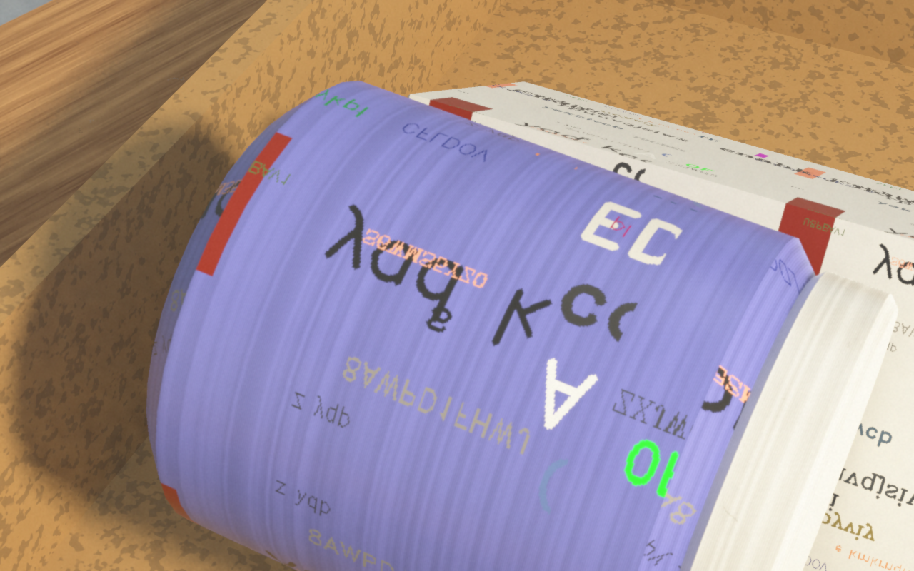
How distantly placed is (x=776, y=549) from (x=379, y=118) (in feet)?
0.327

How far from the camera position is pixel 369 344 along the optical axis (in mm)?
256

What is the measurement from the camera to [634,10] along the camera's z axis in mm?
535

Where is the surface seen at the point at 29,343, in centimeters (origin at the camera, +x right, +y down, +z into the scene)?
(-9.1, 1.2, 34.5)

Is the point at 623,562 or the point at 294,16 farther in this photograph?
the point at 294,16

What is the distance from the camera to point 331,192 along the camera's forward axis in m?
0.266

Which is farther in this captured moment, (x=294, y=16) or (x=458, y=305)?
(x=294, y=16)

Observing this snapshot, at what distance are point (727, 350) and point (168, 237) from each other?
178mm

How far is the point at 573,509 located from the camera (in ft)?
0.806

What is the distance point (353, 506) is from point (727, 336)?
0.215 ft

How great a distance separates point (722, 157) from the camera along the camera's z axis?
35.6 centimetres

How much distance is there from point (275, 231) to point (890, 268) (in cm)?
12.1

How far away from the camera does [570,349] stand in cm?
24.9

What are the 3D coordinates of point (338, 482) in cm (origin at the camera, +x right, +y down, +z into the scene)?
(-1.9, 3.2, 26.0)

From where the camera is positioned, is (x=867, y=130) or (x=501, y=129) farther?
(x=867, y=130)

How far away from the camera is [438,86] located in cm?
50.7

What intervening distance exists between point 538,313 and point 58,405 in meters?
0.153

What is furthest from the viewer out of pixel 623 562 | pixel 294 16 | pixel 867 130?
pixel 867 130

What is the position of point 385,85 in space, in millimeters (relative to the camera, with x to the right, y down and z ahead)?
(-21, -58, 473)

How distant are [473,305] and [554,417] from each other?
22 millimetres

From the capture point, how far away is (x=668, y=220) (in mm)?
266

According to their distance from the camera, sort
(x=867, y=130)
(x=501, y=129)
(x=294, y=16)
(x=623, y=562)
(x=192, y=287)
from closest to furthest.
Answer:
(x=623, y=562)
(x=192, y=287)
(x=501, y=129)
(x=294, y=16)
(x=867, y=130)

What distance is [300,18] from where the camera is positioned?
0.413 m
